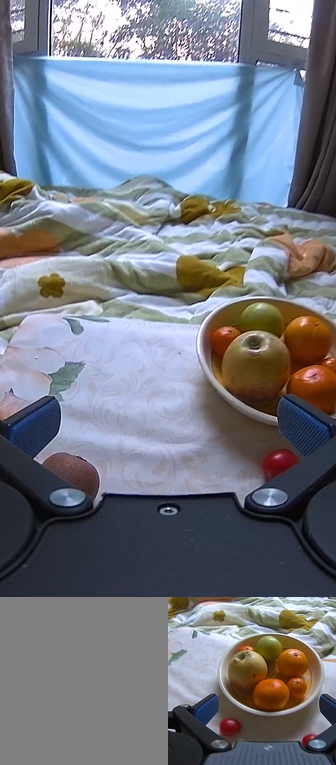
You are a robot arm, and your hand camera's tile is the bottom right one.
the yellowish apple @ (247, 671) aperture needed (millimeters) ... 72
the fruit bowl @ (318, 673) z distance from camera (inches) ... 11.7
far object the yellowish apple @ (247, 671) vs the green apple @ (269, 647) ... green apple
